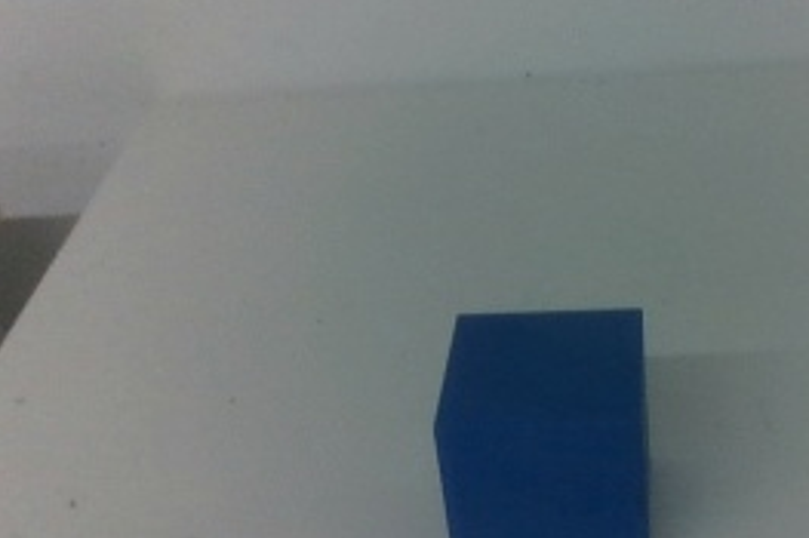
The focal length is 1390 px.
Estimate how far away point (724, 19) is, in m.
0.605
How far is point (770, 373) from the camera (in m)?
0.426
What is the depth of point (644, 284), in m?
0.474
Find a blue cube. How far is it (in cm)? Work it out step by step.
Pixel: (542, 422)
Endpoints: (438, 449), (644, 444)
Size in the image = √((644 - 438)² + (449 - 444)²) = 206 px
True size ≈ 4.9 cm
Distance from the camera = focal length · true size / size in the image = 1390 · 4.9 / 206 = 33.1 cm
